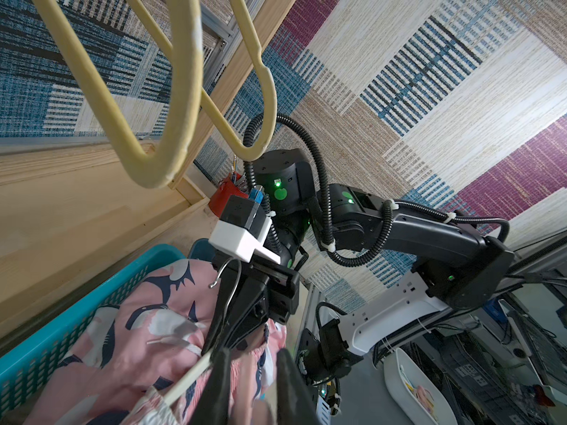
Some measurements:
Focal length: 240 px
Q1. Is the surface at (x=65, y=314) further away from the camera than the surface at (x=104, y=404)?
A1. Yep

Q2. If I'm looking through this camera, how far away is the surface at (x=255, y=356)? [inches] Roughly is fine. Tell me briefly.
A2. 11in, roughly.

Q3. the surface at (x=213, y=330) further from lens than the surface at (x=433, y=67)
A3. Nope

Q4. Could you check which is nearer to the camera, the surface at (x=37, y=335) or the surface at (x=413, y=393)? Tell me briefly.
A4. Going with the surface at (x=37, y=335).

